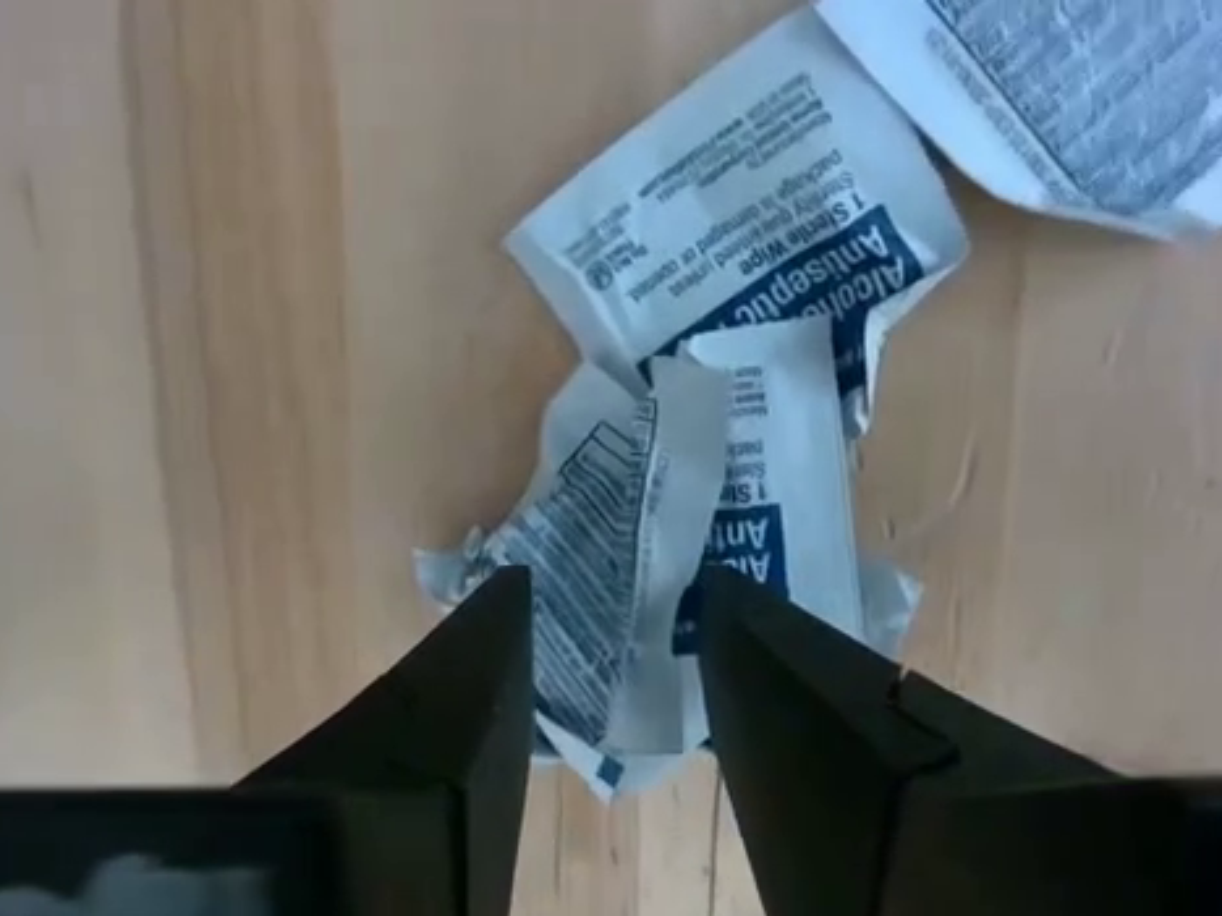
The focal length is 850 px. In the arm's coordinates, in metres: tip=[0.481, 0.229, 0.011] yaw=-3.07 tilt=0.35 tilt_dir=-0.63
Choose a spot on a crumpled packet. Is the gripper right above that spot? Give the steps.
Crumpled packet: pixel (752, 535)
Spot straight below the gripper: (634, 612)
Gap right in the image ≈ 0.015 m
Gap up in the image ≈ 0.011 m
Image right, in the arm's axes = (cos(yaw), sin(yaw)) = (cos(-3.07), sin(-3.07)) = (-0.997, -0.072)
Image up, in the arm's axes = (-sin(yaw), cos(yaw)) = (0.072, -0.997)
Move = gap right × image right + gap up × image up = 0.015 × (-0.997, -0.072) + 0.011 × (0.072, -0.997) = (-0.014, -0.012) m
Goal = tip + move = (0.481, 0.229) + (-0.014, -0.012) = (0.467, 0.217) m
Length of the move = √((-0.014)² + (-0.012)²) = 0.018 m
Lined up (within 0.02 m)? 0.018 < 0.02, so yes
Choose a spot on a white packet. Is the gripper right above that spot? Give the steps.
White packet: pixel (770, 223)
Spot straight below the gripper: (634, 612)
Gap right in the image ≈ 0.015 m
Gap up in the image ≈ 0.048 m
Image right, in the arm's axes = (cos(yaw), sin(yaw)) = (cos(-3.07), sin(-3.07)) = (-0.997, -0.072)
Image up, in the arm's axes = (-sin(yaw), cos(yaw)) = (0.072, -0.997)
Move = gap right × image right + gap up × image up = 0.015 × (-0.997, -0.072) + 0.048 × (0.072, -0.997) = (-0.011, -0.049) m
Goal = tip + move = (0.481, 0.229) + (-0.011, -0.049) = (0.470, 0.180) m
Length of the move = √((-0.011)² + (-0.049)²) = 0.050 m
Lined up (within 0.02 m)? 0.050 ≥ 0.02, so no
